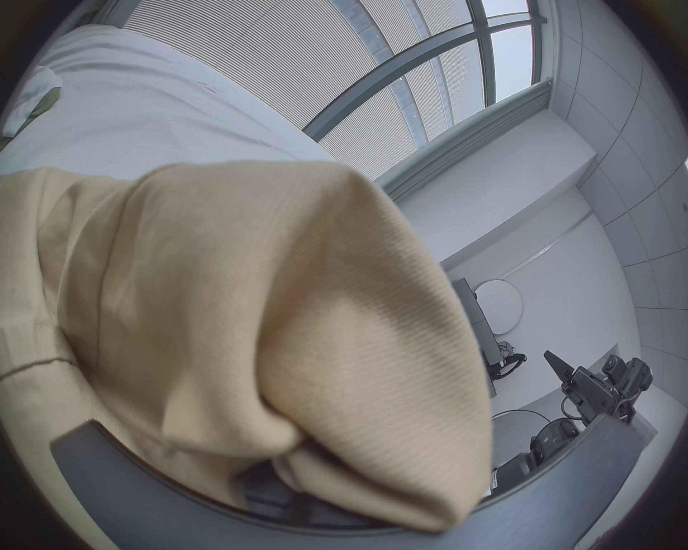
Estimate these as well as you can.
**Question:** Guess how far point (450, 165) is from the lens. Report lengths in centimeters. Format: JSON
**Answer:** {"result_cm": 150.7}

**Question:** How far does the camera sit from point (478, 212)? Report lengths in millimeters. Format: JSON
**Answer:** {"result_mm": 1406}

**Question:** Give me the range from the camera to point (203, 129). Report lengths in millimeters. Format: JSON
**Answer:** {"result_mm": 232}

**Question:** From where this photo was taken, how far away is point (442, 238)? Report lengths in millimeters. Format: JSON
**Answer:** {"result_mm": 1579}

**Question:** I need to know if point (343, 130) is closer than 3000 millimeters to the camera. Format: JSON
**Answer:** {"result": true}

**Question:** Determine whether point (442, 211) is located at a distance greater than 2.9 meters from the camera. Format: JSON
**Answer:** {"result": false}

